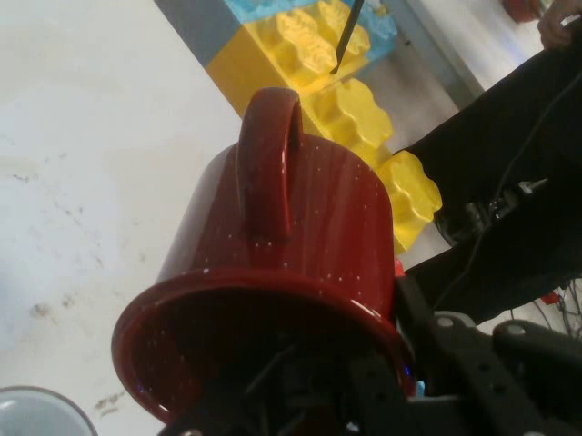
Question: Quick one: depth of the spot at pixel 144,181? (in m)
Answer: 0.487

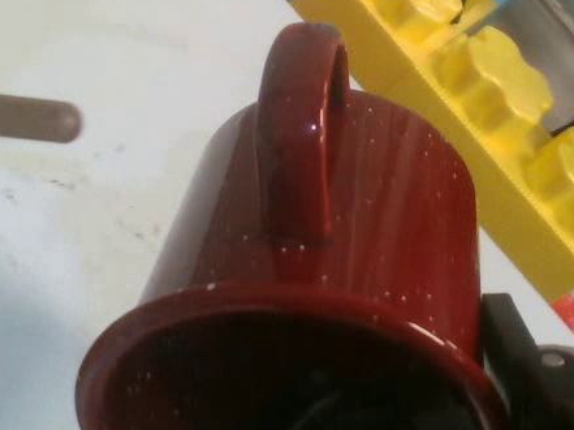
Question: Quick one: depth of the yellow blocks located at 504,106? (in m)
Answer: 1.105

